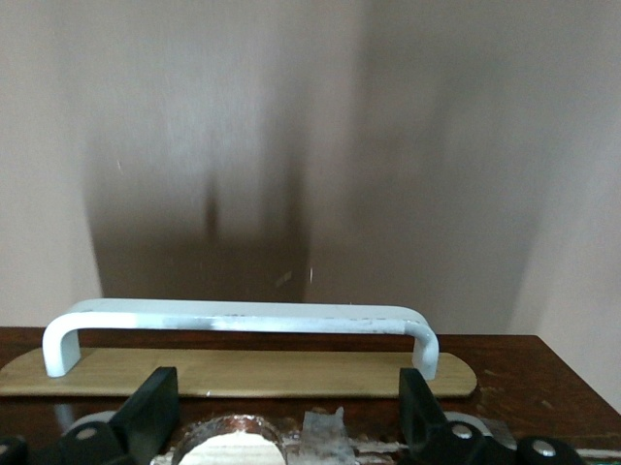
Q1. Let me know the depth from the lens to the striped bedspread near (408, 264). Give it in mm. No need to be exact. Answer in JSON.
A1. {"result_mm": null}

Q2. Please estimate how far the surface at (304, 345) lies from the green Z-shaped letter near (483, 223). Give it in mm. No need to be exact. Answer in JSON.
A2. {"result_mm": null}

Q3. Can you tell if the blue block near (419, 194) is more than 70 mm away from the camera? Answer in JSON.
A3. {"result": null}

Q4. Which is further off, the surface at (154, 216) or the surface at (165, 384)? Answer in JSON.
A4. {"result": "surface at (154, 216)"}

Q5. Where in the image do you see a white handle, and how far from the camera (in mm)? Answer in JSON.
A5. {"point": [238, 318], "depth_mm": 158}

